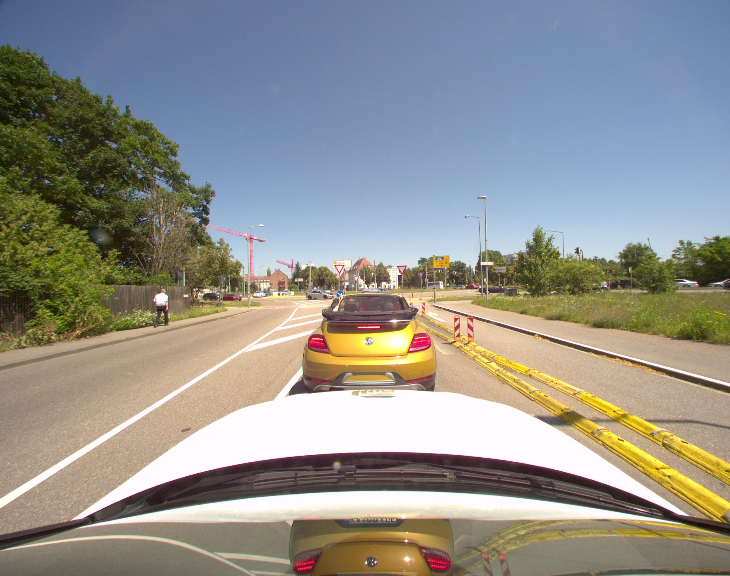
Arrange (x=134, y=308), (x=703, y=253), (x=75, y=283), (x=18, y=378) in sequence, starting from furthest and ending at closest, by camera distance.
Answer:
1. (x=703, y=253)
2. (x=134, y=308)
3. (x=75, y=283)
4. (x=18, y=378)

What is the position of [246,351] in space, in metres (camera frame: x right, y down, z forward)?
(-3.15, 1.63, 6.92)

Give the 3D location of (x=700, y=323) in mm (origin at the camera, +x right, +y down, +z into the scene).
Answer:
(7705, 841, 6364)

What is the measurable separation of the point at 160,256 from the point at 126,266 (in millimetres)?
2461

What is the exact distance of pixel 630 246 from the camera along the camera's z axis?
72091 millimetres

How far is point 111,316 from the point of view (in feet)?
37.2

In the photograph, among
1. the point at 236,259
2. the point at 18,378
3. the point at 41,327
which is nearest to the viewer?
the point at 18,378

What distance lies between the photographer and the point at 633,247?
71.6 metres

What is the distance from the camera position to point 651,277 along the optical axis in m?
23.3

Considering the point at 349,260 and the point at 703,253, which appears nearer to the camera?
the point at 349,260

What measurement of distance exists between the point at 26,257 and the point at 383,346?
1462cm

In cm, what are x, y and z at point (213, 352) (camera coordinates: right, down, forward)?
(-406, 169, 706)

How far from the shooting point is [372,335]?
3467 millimetres

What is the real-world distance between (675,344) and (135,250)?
23240 millimetres

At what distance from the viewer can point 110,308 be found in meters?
12.3

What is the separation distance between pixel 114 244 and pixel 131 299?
218 inches

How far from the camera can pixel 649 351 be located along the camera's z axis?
5562mm

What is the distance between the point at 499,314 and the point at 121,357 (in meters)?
14.1

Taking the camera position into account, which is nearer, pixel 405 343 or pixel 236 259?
pixel 405 343

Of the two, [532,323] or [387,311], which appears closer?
[387,311]

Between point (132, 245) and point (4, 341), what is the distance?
390 inches

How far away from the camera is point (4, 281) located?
27.2 feet

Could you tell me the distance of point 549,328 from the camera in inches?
348
